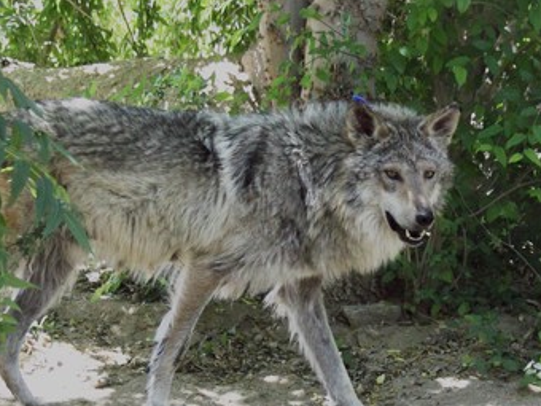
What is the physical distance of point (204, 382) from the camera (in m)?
7.39

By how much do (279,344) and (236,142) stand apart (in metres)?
1.62

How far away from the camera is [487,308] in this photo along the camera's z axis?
7.77 m

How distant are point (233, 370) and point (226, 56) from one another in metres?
2.09

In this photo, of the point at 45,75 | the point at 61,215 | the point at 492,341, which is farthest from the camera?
the point at 45,75

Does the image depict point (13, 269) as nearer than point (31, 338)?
Yes

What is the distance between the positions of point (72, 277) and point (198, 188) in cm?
79

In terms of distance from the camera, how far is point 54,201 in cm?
374

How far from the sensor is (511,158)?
270 inches

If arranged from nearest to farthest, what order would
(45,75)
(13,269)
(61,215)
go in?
(61,215) → (13,269) → (45,75)

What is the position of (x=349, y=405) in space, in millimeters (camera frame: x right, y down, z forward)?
(379, 972, 6426)

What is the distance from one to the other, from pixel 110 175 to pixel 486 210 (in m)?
2.36

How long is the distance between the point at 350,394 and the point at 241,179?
3.87 ft

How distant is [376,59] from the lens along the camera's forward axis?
24.8 feet

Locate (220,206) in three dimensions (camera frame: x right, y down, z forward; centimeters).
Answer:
(-25, 2, 657)

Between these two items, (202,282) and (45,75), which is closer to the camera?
(202,282)

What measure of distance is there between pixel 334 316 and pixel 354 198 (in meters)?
1.41

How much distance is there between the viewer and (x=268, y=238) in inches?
259

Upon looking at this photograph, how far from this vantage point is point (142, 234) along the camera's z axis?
6.63 m

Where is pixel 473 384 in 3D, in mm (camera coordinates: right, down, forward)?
(1078, 964, 7100)

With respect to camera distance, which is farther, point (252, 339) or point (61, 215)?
point (252, 339)

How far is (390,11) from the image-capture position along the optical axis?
793cm

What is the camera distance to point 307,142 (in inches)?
265
